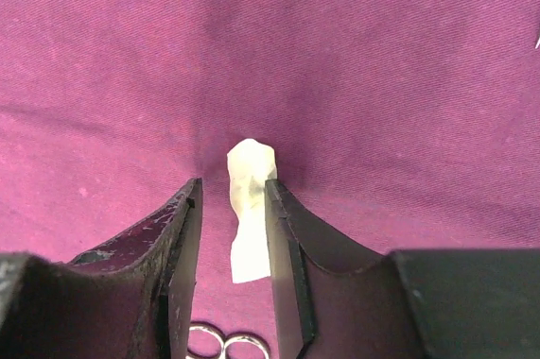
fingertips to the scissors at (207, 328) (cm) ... 8.7
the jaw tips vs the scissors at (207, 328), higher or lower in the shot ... higher
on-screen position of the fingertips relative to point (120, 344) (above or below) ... above
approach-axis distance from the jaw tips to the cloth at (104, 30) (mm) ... 38
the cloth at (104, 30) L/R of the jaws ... left
